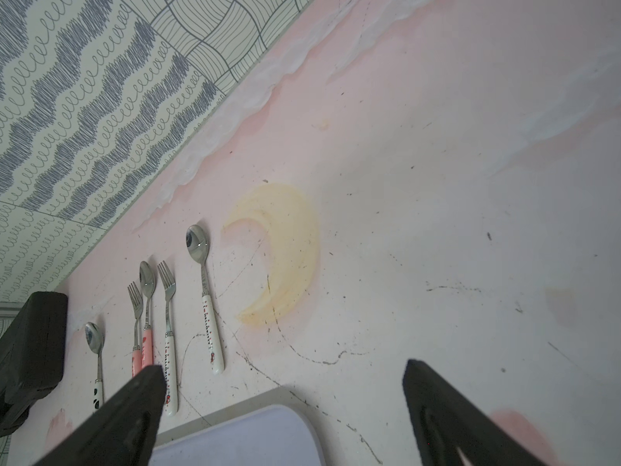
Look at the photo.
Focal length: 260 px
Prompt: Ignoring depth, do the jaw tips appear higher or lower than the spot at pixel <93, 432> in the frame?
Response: higher

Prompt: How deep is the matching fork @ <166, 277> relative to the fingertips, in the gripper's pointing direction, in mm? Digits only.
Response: 253

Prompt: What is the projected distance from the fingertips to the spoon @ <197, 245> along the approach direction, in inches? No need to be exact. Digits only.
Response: 9

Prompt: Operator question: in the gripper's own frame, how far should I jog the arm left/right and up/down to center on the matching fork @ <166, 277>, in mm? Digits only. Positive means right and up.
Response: [-172, -146]

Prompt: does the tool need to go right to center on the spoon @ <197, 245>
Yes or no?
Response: no

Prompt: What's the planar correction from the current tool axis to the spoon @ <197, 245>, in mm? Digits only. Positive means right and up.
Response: [-112, -85]

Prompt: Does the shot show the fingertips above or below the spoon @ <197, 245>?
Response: below

